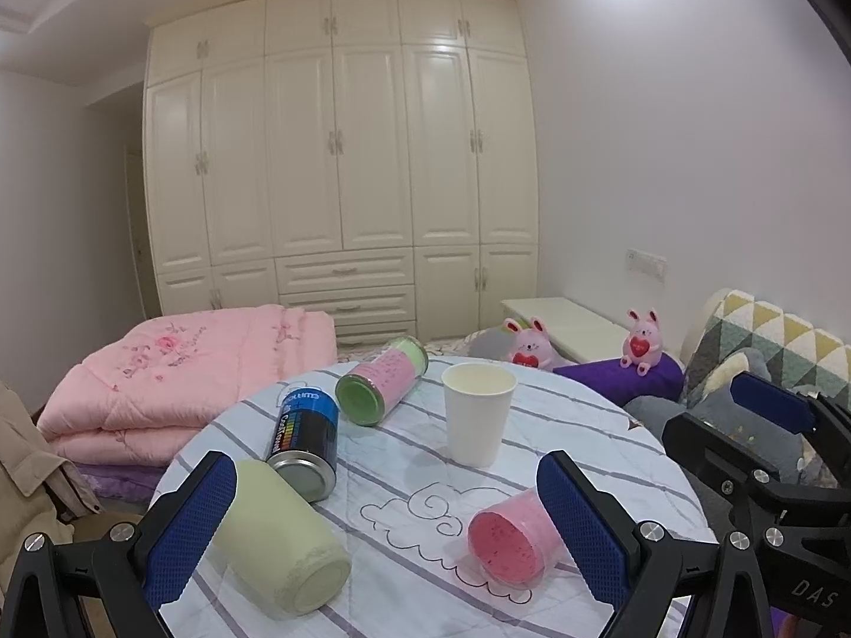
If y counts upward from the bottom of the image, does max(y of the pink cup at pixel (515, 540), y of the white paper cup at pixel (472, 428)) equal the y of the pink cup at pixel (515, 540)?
No.
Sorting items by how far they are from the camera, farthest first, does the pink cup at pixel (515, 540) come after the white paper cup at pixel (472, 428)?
Yes.
